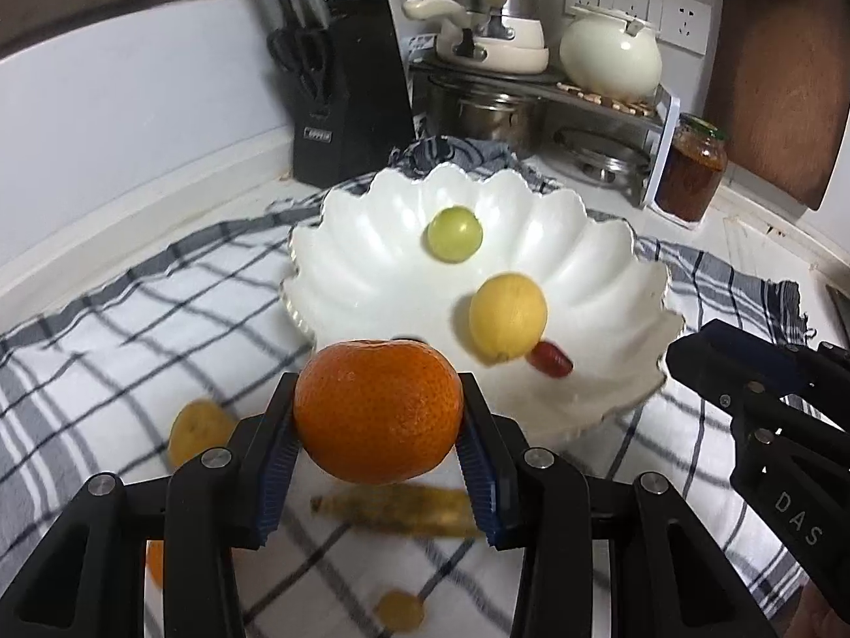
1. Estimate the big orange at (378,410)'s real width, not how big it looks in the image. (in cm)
4 centimetres
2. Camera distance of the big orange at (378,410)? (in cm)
9 centimetres
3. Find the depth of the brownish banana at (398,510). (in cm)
18 centimetres
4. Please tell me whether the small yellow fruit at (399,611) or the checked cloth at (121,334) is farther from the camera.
the checked cloth
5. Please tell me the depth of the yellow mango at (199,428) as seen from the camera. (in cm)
20 centimetres
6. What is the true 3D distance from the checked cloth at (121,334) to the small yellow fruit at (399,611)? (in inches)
12 inches
